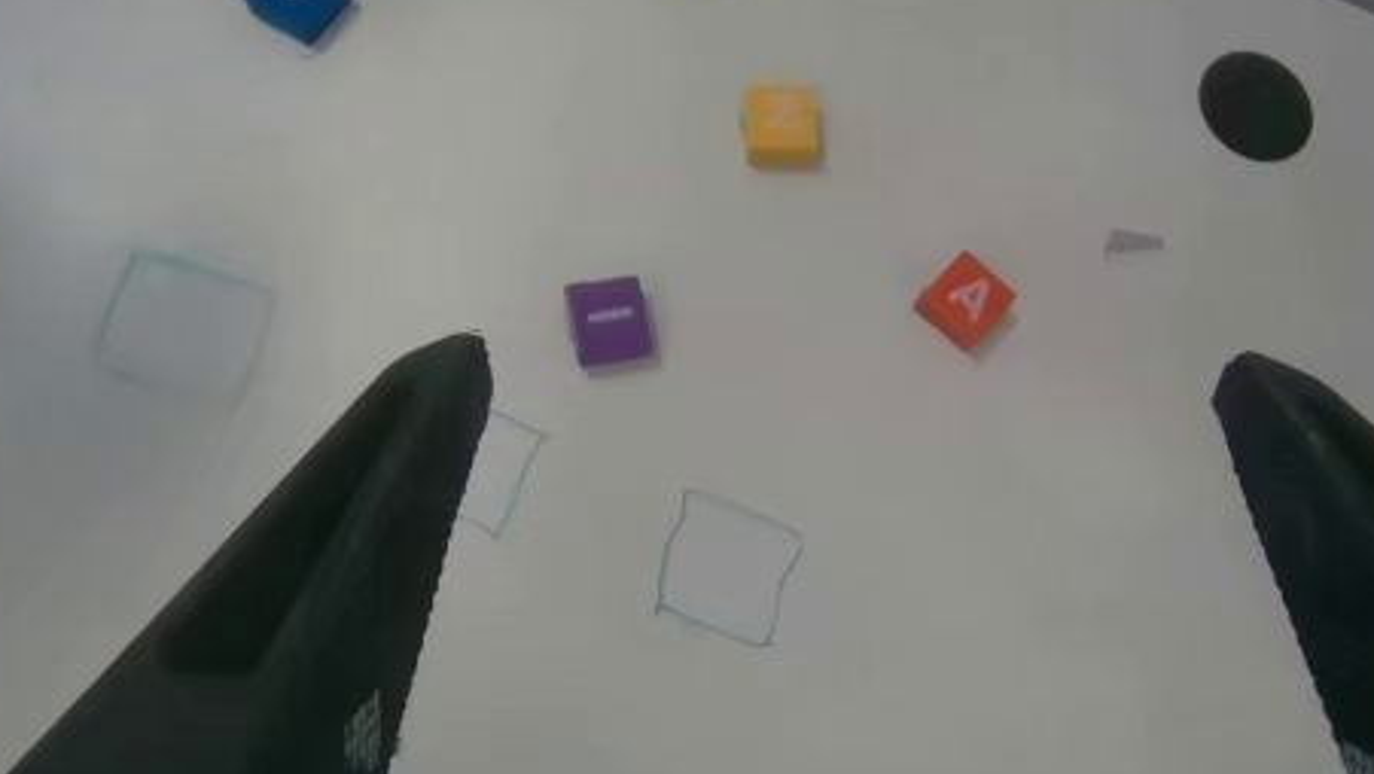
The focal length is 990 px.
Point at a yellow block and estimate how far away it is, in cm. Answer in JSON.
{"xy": [778, 105], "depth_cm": 41.9}
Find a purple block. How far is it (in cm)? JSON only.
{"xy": [604, 303], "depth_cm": 38.8}
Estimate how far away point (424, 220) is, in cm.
40.2
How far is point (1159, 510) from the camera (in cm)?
42.0
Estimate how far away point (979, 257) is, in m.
0.43
